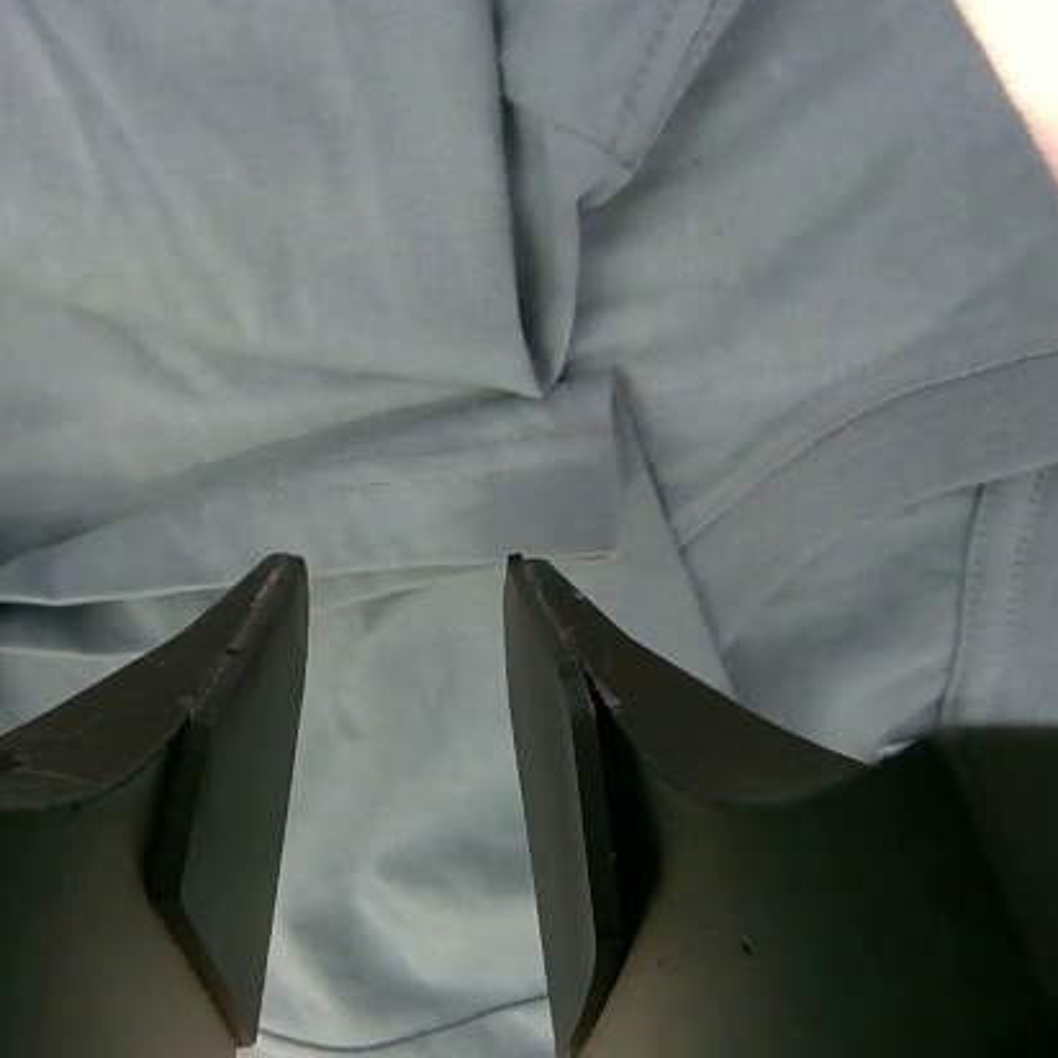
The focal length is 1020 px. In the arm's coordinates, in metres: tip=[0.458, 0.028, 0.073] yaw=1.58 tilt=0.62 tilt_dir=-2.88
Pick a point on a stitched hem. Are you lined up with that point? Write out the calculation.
Stitched hem: pixel (463, 499)
Going straight down, the gripper lands at: (462, 462)
Error right in the picture: about 0.000 m
Error up in the picture: about -0.009 m
Picture right, in the arm's axes = (cos(yaw), sin(yaw)) = (cos(1.58), sin(1.58)) = (-0.009, 1.000)
Picture up, in the arm's axes = (-sin(yaw), cos(yaw)) = (-1.000, -0.009)
Move = error right * picture right + error up * picture up = 0.000 * (-0.009, 1.000) + (-0.009) * (-1.000, -0.009) = (0.009, 0.000) m
New position = tip + move = (0.458, 0.028) + (0.009, 0.000) = (0.467, 0.028) m
Length of the move = sqrt(0.009^2 + 0.000^2) = 0.009 m
Lined up (within 0.02 m)? 0.009 < 0.02, so yes
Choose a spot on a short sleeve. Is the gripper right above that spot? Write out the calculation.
Short sleeve: pixel (874, 314)
Going straight down, the gripper lands at: (462, 462)
Error right in the picture: about 0.077 m
Error up in the picture: about 0.030 m
Picture right, in the arm's axes = (cos(yaw), sin(yaw)) = (cos(1.58), sin(1.58)) = (-0.009, 1.000)
Picture up, in the arm's axes = (-sin(yaw), cos(yaw)) = (-1.000, -0.009)
Move = error right * picture right + error up * picture up = 0.077 * (-0.009, 1.000) + 0.030 * (-1.000, -0.009) = (-0.031, 0.077) m
New position = tip + move = (0.458, 0.028) + (-0.031, 0.077) = (0.427, 0.105) m
Length of the move = sqrt((-0.031)^2 + 0.077^2) = 0.083 m
Lined up (within 0.02 m)? 0.083 >= 0.02, so no
